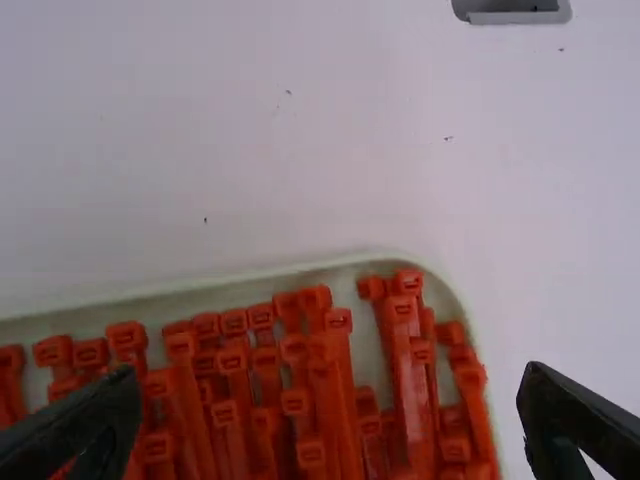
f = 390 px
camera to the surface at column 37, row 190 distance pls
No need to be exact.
Around 14 centimeters.
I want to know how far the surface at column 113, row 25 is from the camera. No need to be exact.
Around 15 centimeters.
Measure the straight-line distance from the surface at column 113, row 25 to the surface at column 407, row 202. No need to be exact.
Around 14 centimeters.
